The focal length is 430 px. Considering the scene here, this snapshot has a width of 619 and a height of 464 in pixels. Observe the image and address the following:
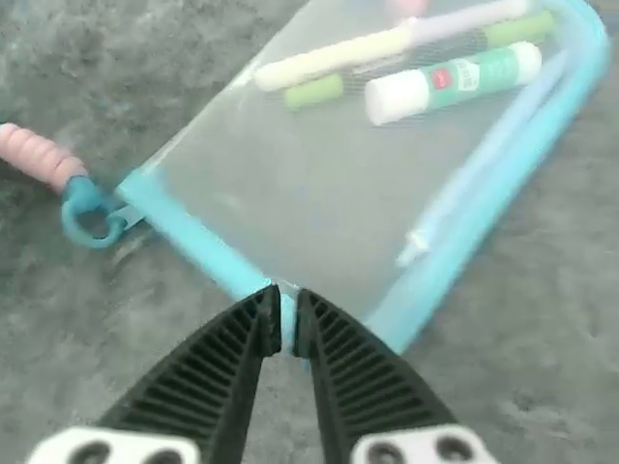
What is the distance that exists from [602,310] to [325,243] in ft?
0.47

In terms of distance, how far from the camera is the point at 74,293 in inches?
6.84

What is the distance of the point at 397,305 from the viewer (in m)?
0.19

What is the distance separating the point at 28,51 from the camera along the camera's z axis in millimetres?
183

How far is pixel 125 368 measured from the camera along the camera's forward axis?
17.3cm

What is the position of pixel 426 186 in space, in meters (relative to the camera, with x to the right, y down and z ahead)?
(0.051, -0.022, 0.209)

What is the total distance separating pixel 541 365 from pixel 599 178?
103mm

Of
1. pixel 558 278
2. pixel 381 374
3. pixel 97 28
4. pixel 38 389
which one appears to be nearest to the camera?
pixel 381 374

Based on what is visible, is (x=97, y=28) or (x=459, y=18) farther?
(x=459, y=18)

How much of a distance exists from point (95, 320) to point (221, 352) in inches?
3.88

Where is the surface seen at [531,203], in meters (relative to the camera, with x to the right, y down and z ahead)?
(0.106, -0.015, 0.219)

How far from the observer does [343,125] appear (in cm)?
20.5

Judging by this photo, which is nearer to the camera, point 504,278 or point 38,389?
point 38,389

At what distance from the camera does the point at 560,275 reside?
216mm

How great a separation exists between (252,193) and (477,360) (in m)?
0.13

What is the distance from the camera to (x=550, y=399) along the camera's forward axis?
8.04 inches

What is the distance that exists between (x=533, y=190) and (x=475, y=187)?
3.9 centimetres

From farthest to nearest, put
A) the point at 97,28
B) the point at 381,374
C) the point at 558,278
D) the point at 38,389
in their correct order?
the point at 558,278 > the point at 97,28 > the point at 38,389 > the point at 381,374

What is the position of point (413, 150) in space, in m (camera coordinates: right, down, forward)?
(0.046, -0.040, 0.210)

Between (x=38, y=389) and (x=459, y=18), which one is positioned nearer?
(x=38, y=389)

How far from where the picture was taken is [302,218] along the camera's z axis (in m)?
0.20

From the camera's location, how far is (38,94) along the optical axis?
0.18 meters

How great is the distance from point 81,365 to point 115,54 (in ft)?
0.43
